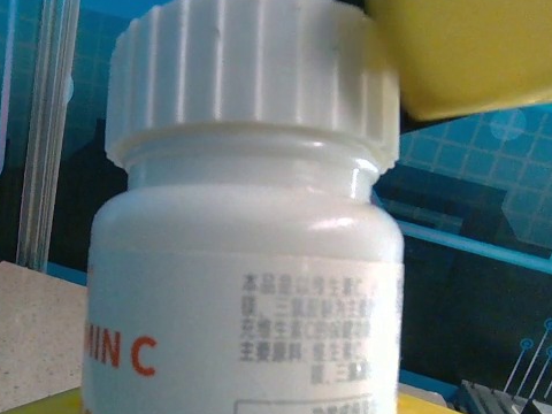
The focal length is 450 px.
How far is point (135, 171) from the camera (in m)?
0.058
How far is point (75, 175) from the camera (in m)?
0.736
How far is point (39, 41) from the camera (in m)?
0.663
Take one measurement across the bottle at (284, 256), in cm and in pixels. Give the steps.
Real span ≈ 3.9 cm
Edge pixels: (91, 248), (401, 262)
Span in pixels = √((401 − 91)² + (262 − 248)²) = 310 px
